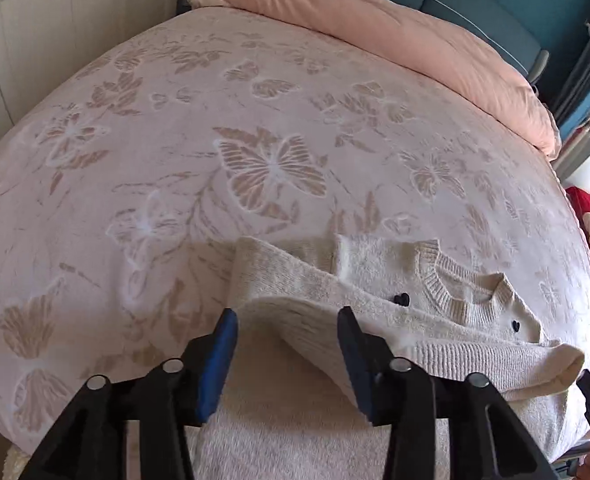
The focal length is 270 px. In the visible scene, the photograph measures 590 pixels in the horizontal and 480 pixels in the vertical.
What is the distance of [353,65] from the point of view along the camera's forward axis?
1.807 feet

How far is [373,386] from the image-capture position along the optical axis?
0.218ft

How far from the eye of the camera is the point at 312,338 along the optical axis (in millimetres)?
158

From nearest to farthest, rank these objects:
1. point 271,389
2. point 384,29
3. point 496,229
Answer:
point 271,389
point 496,229
point 384,29

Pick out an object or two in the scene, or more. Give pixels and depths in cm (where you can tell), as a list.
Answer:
- ribbed hem [300,335]: 16.1 cm
- cream knit sweater [464,345]
- butterfly bedspread [269,167]: 29.3 cm
- neckline [455,296]: 27.1 cm

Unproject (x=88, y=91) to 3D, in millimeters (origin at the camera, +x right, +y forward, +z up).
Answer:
(-306, 274, 225)

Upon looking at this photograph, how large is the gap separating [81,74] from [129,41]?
0.153 m

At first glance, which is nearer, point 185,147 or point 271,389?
point 271,389

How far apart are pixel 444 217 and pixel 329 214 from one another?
0.189m

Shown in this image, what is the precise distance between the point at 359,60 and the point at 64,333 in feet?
2.582

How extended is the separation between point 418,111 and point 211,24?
541mm

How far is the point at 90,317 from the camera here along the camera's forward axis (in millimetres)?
160

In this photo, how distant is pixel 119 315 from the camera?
17.0 cm

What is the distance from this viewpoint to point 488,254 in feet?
1.128

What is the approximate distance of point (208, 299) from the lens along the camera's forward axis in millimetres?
202

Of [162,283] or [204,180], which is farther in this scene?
[204,180]

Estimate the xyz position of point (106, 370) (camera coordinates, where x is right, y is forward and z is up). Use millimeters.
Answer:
(-137, 147, -95)

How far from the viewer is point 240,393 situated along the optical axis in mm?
170
